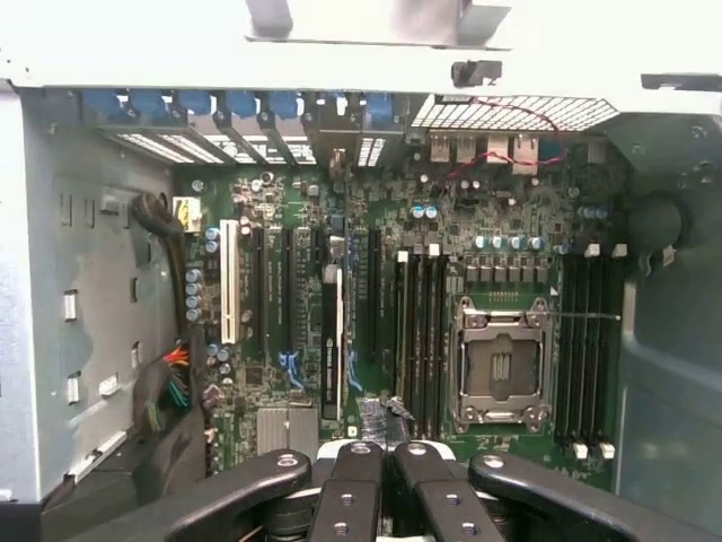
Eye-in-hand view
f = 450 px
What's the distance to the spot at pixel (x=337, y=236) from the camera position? ~260 millimetres
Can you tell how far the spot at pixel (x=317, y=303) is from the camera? ~323 millimetres
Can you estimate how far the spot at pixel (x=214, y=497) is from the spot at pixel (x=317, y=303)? ~238 millimetres
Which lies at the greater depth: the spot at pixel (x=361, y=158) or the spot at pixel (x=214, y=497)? the spot at pixel (x=361, y=158)
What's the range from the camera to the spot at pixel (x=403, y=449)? ~113 millimetres
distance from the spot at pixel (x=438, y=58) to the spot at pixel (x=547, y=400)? ~265 millimetres
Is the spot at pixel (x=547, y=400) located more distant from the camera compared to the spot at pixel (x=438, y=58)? yes
